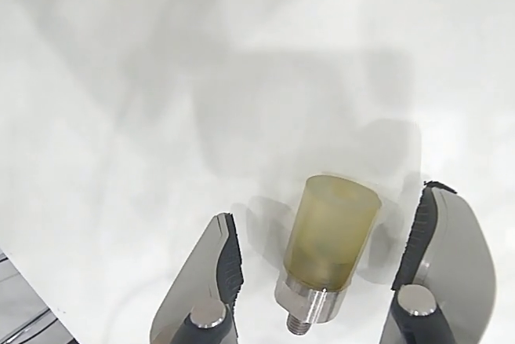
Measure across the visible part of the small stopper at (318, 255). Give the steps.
Physical size ~ 2.5 cm
Edges: (286, 245), (356, 267)
Apparent size = sqrt((356 - 286)**2 + (267 - 245)**2) = 73 px
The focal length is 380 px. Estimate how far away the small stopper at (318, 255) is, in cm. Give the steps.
Distance from the camera = focal length * physical size / apparent size = 380 * 2.5 / 73 = 13.0 cm
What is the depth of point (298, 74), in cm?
12.0
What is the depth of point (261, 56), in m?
0.119
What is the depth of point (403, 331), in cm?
8.2
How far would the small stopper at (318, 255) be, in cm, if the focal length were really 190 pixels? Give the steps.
Distance from the camera = focal length * physical size / apparent size = 190 * 2.5 / 73 = 6.5 cm
